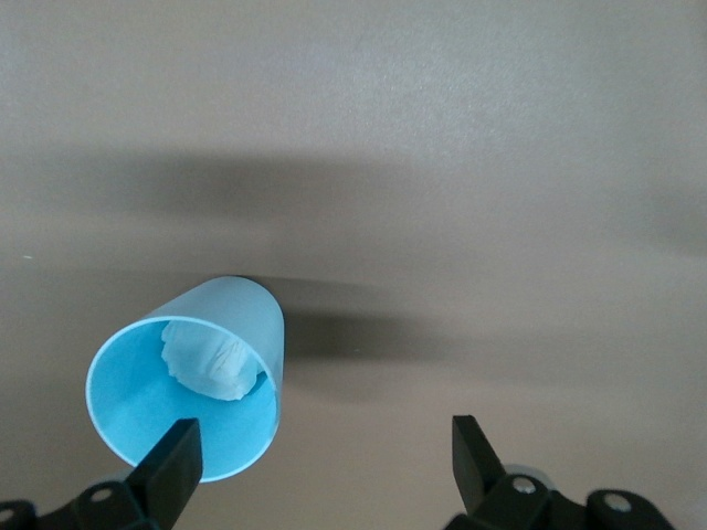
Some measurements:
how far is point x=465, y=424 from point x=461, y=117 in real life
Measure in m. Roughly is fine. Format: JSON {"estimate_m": 0.15}
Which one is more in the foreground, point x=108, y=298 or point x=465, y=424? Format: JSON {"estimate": "point x=465, y=424"}
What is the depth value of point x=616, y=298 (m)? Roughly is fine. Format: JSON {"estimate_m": 0.24}
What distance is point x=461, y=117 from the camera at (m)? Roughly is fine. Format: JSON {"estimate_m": 0.22}
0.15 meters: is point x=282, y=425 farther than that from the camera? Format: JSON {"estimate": true}
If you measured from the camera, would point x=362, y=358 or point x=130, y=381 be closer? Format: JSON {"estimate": "point x=130, y=381"}
